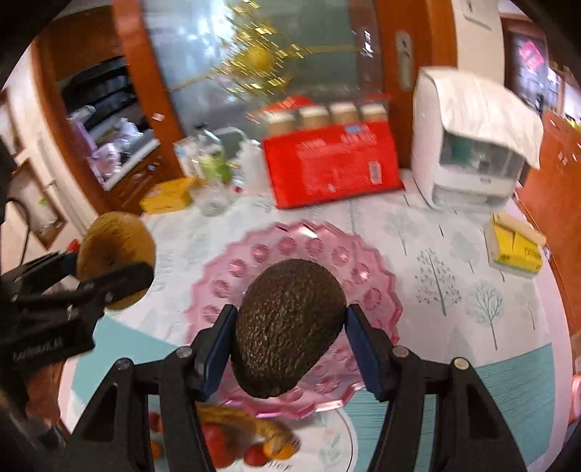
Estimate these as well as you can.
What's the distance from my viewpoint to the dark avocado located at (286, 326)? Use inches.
approx. 3.6 in
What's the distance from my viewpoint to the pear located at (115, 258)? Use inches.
approx. 4.4 in
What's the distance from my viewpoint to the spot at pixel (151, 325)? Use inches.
approx. 13.5 in
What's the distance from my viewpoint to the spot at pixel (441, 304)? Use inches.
approx. 11.1 in
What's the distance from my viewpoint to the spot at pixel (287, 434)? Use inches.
approx. 6.7 in
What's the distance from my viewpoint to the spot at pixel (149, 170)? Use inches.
approx. 52.4 in
